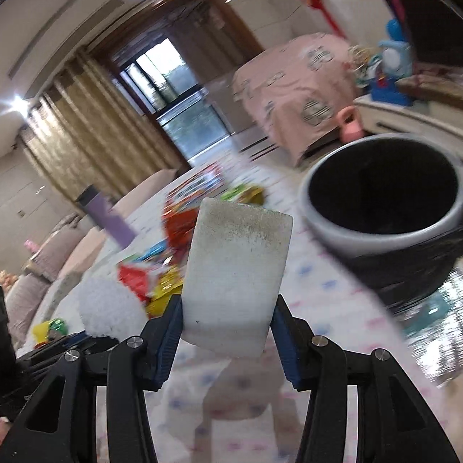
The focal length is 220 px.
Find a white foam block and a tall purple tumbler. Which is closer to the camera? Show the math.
White foam block: pixel (239, 247), depth ≈ 10.3 cm
Tall purple tumbler: pixel (93, 202), depth ≈ 48.7 cm
Compare the depths: 10.3 < 48.7
Closer: white foam block
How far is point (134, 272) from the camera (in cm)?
28.5
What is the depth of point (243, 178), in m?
0.430
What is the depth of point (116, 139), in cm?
200.2
